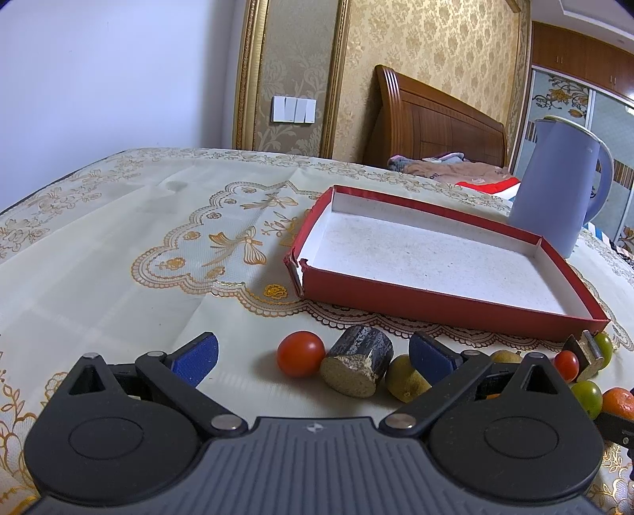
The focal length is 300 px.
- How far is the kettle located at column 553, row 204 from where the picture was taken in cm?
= 36.6
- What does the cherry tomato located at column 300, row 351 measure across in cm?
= 2.7
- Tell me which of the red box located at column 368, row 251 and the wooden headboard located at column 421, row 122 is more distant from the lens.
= wooden headboard
